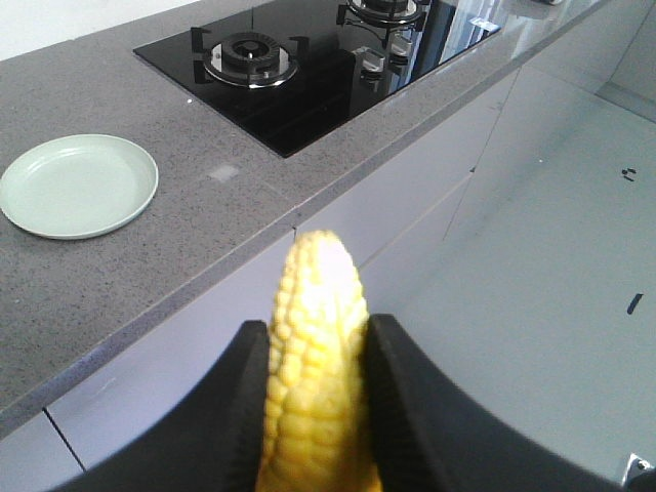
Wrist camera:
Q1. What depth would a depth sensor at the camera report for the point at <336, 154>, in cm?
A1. Approximately 79.7 cm.

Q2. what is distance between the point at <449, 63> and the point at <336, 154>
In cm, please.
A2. Approximately 39.7 cm.

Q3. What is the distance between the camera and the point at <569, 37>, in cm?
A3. Approximately 134.8 cm.

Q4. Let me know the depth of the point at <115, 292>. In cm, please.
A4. Approximately 58.8 cm.

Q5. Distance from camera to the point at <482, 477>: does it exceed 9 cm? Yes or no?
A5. No.

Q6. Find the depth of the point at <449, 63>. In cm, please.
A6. Approximately 103.1 cm.

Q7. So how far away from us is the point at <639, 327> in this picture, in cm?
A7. Approximately 162.7 cm.

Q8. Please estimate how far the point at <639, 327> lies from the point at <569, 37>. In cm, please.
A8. Approximately 93.9 cm.

